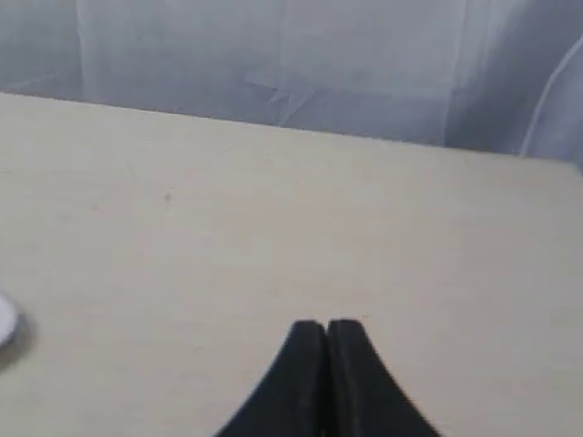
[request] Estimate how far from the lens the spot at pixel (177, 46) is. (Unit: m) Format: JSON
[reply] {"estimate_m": 0.770}
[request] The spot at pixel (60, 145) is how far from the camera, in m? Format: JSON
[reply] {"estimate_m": 0.586}
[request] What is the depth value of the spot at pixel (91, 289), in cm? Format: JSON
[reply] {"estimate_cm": 41.9}
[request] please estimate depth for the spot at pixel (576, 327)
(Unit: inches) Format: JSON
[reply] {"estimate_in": 17.8}
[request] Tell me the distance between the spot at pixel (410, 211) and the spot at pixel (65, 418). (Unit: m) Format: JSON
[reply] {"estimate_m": 0.344}
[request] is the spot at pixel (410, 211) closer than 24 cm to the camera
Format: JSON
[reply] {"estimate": false}
